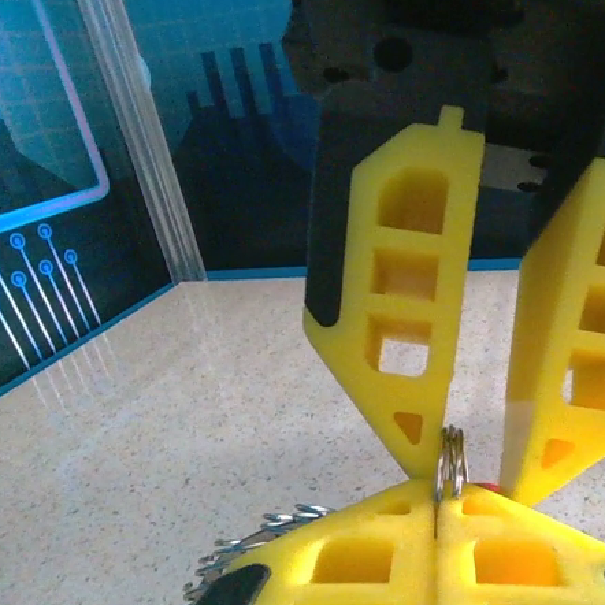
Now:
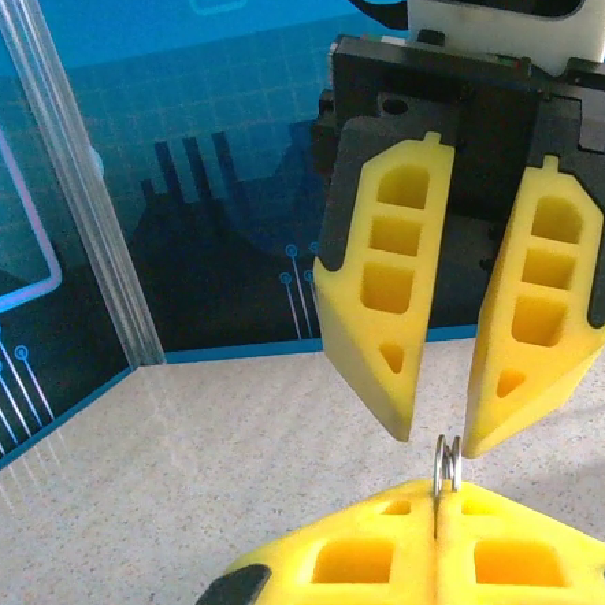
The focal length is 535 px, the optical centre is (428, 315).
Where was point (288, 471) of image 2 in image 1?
[321, 380]
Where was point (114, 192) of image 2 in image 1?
[160, 104]
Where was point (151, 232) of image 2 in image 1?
[196, 146]
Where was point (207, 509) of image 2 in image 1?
[242, 410]
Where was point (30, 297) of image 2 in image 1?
[80, 203]
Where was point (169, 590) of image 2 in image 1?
[203, 477]
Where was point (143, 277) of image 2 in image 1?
[187, 193]
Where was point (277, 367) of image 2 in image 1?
hidden
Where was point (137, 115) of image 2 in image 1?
[185, 22]
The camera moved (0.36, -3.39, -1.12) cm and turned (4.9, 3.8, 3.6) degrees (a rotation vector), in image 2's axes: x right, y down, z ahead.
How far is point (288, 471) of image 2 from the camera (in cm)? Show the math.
Match in image 1: (321, 380)
Lens distortion: small
With the camera's turn undone = (321, 380) rotated by (-4.9, -3.8, -3.6) degrees = (288, 436)
Parallax in y = 436 - 471 = -35 px
Pixels from centre = 436 - 315 = 121 px
Depth = (focal length * move down - pixels from centre * move ahead) / parallax = (535 * (-3.39) - 121 * (-1.12)) / (-35) = (-1813.65 - (-135.52)) / (-35) = -1678.13 / (-35) = 47.9 cm
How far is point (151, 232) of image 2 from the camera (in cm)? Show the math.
Match in image 1: (196, 146)
Lens distortion: small
With the camera's turn undone = (196, 146) rotated by (-4.9, -3.8, -3.6) degrees = (149, 207)
Parallax in y = 207 - 232 = -25 px
Pixels from centre = 207 - 315 = -108 px
Depth = (focal length * move down - pixels from centre * move ahead) / parallax = (535 * (-3.39) - (-108) * (-1.12)) / (-25) = (-1813.65 - 120.96) / (-25) = -1934.61 / (-25) = 77.4 cm
